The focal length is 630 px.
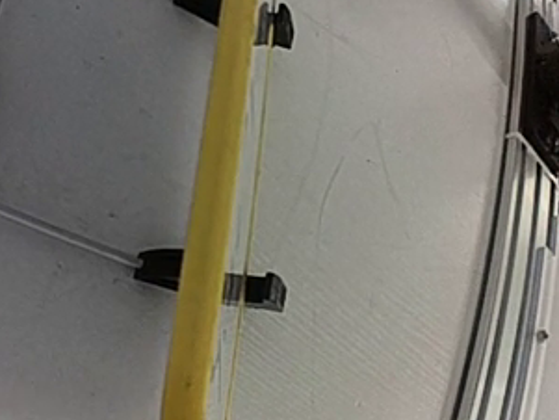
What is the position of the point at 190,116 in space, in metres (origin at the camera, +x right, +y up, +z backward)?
(-0.047, 0.049, -0.327)

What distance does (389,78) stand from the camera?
18.05 inches

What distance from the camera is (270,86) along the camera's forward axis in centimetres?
37.0

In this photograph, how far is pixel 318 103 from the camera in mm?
396

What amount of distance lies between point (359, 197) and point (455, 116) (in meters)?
0.162

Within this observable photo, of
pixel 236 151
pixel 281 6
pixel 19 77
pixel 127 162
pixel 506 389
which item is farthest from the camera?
pixel 506 389

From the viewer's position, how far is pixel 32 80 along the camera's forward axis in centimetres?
26.9

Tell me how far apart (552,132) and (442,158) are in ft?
0.645

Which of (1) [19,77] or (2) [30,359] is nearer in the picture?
(2) [30,359]

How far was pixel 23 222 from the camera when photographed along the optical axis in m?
0.251

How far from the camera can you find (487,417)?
425 millimetres

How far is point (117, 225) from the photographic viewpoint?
0.931 ft

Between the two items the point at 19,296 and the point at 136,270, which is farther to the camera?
the point at 136,270

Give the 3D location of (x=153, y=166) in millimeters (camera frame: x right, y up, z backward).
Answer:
(-62, 21, -304)

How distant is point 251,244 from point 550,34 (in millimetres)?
510

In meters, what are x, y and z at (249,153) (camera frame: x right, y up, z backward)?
(-0.016, 0.031, -0.346)

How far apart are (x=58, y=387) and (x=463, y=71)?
0.437 metres

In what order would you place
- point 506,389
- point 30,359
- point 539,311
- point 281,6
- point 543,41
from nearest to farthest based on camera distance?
1. point 30,359
2. point 281,6
3. point 506,389
4. point 539,311
5. point 543,41

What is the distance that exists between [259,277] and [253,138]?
8.4 cm

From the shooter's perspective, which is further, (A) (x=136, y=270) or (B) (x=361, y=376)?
(B) (x=361, y=376)

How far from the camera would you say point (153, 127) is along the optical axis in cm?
30.9

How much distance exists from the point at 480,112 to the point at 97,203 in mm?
380

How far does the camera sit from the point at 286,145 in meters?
0.367
